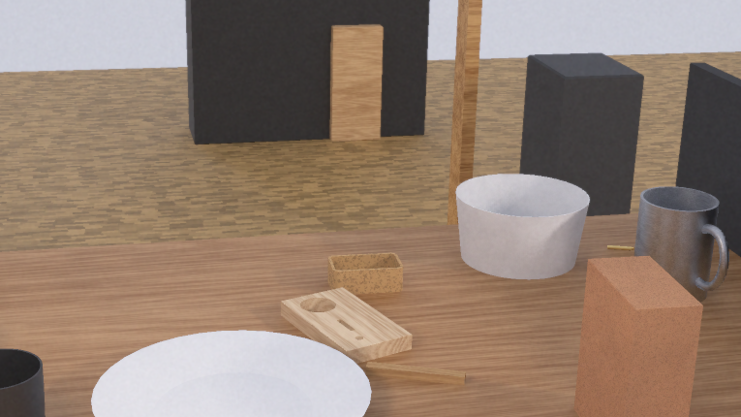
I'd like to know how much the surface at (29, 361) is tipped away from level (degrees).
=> 89
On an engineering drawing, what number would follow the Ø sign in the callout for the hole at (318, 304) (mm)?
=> 37
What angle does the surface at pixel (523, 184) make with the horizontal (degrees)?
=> 83
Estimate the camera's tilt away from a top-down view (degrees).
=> 70
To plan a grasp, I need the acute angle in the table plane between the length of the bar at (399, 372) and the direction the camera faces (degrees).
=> 81
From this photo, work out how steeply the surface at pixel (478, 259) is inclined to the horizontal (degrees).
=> 83
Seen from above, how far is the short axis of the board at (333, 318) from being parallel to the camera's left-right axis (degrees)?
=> 33
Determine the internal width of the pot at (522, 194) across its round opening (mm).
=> 154
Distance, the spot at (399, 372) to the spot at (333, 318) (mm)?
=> 116
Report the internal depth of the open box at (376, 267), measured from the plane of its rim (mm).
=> 25
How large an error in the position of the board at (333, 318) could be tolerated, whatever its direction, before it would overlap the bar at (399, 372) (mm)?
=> 16
